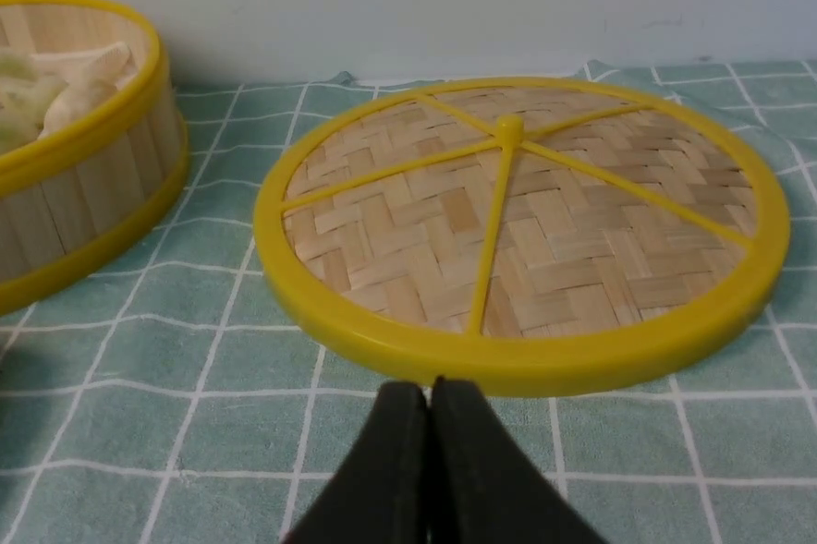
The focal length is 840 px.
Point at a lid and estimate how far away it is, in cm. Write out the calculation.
Location: (512, 212)
Opposite edges: (273, 285), (769, 171)
Span in pixels = √((769 − 273)² + (285 − 171)²) = 509 px
Real span ≈ 24.4 cm
Distance = focal length × real span / span in pixels = 840 × 24.4 / 509 = 40.3 cm
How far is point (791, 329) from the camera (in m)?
0.34
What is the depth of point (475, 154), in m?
0.41
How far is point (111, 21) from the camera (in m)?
0.53
